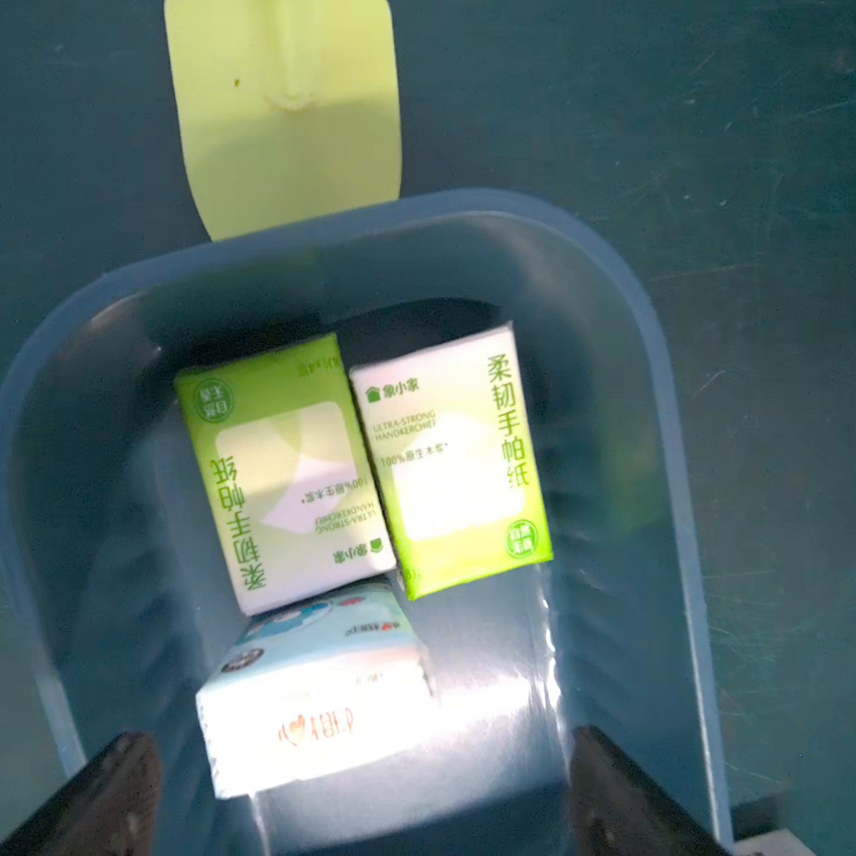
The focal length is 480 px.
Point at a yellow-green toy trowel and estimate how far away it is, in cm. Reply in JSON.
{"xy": [288, 111], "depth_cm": 15.1}
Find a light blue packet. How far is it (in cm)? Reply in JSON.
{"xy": [317, 710], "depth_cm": 11.2}
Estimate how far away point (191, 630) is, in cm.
17.7
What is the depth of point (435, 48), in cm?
16.3
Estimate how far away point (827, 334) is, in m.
0.187
